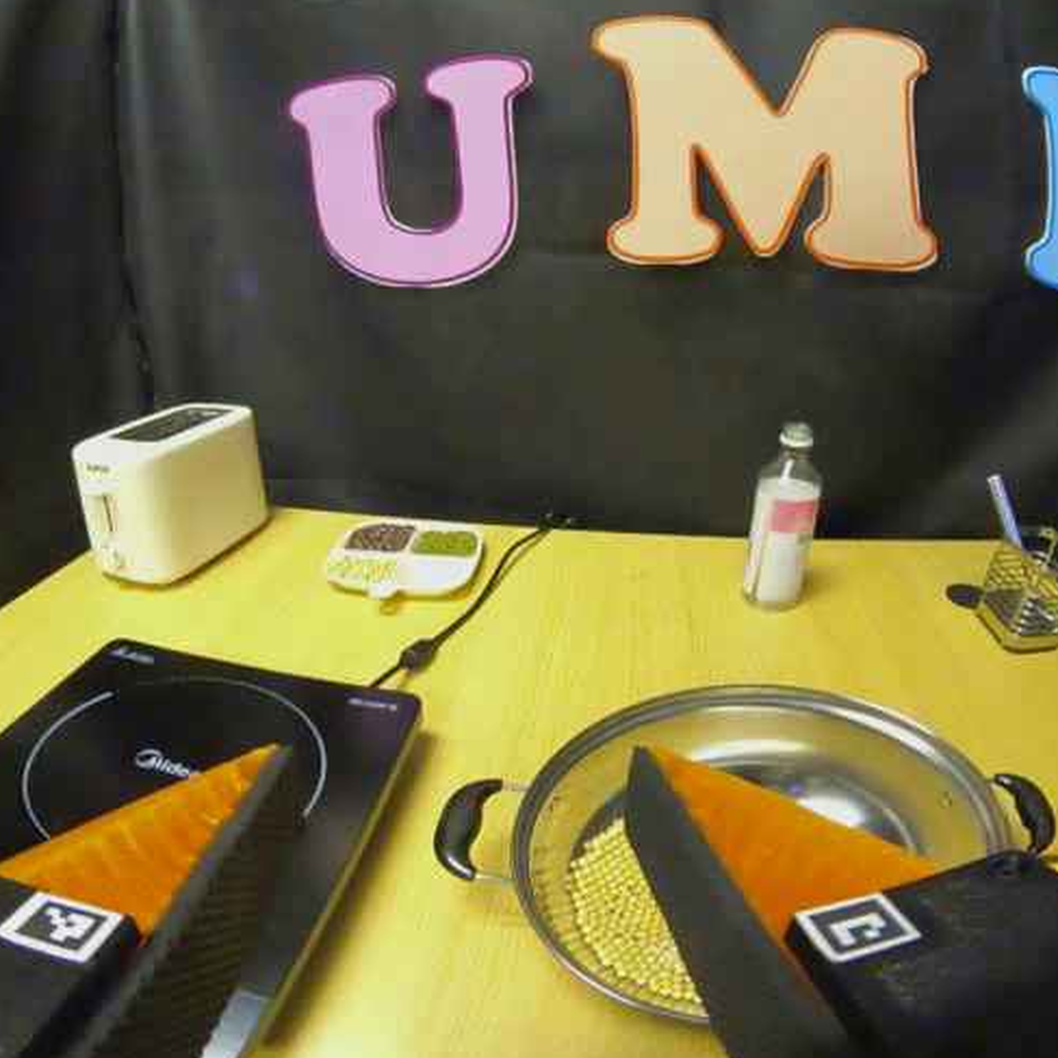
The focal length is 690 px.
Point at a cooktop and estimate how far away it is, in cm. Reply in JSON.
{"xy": [161, 762], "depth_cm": 35.5}
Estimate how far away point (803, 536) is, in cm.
58.7
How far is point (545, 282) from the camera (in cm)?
74.0
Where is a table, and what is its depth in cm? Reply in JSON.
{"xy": [597, 616], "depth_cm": 61.8}
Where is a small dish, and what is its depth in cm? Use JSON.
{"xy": [404, 553], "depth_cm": 72.5}
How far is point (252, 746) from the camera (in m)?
0.379
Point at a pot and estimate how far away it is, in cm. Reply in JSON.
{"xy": [848, 757], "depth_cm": 34.3}
